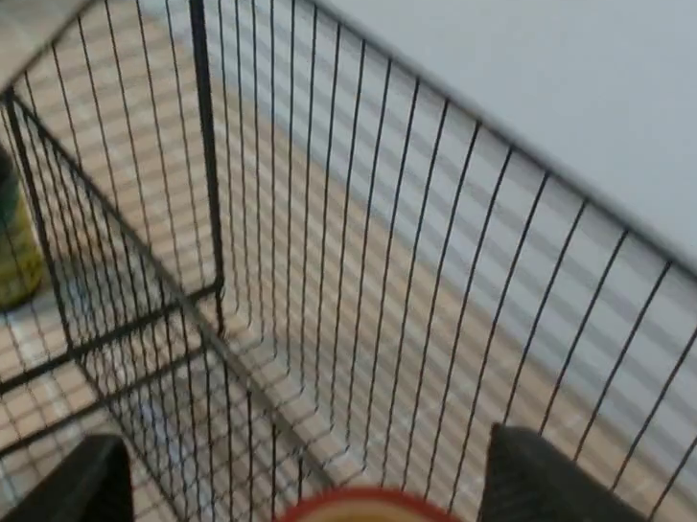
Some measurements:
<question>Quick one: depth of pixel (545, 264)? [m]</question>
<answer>About 0.484 meters from the camera.</answer>
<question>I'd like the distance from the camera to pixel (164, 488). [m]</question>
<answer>The depth is 0.448 meters.</answer>
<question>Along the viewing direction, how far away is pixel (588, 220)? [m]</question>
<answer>Roughly 0.445 meters from the viewpoint.</answer>
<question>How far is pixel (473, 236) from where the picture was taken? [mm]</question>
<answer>Close to 542 millimeters.</answer>
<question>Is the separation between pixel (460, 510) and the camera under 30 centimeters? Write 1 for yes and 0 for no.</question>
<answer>0</answer>
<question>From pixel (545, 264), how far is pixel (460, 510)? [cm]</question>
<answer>approx 14.0 centimeters</answer>
